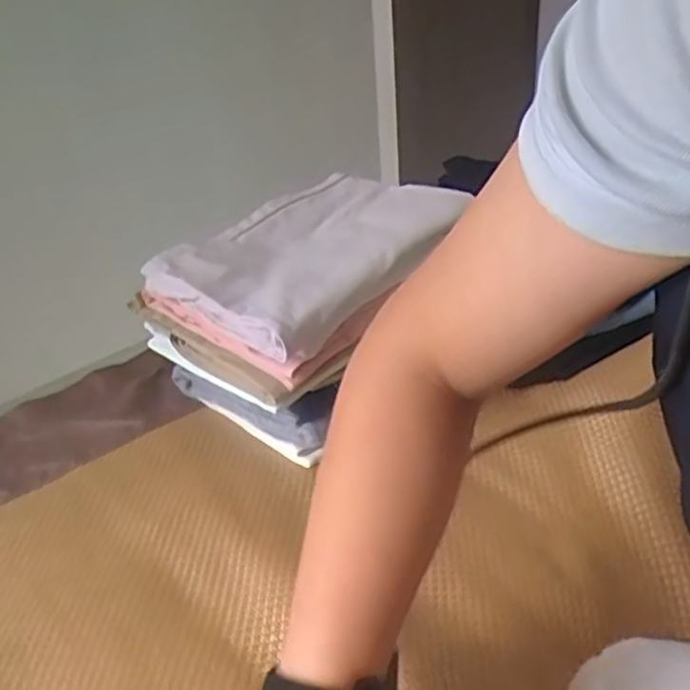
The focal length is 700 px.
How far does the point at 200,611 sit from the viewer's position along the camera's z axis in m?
0.490

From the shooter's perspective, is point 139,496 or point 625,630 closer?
point 625,630

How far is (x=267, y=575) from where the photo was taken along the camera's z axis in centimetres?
50.6

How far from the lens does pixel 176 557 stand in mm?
528

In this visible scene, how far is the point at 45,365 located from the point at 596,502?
128.1 centimetres

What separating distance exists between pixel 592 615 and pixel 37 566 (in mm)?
402

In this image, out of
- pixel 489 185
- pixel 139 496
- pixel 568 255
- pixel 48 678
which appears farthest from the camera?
pixel 139 496

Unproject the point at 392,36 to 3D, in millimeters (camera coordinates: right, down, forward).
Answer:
(103, -674, 1539)

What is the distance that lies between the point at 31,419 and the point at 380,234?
380 millimetres

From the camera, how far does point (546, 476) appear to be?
57.8 cm

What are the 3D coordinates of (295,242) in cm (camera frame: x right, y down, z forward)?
(-4.6, -9.4, 64.9)

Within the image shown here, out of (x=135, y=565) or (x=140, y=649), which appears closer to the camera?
(x=140, y=649)

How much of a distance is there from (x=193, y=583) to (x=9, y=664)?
0.125 m

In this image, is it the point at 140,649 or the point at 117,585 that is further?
the point at 117,585

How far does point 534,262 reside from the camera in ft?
0.837

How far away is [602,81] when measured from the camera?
19.9 centimetres

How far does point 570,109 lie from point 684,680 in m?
0.378

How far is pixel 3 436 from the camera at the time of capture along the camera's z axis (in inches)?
25.94

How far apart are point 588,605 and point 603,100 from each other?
39.3 cm

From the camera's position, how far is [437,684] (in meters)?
0.415

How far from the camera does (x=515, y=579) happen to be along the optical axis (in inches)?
19.58

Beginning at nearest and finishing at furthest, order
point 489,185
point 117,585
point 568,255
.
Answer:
point 568,255, point 489,185, point 117,585

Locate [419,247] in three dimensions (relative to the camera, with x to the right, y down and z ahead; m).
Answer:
(0.063, -0.082, 0.591)
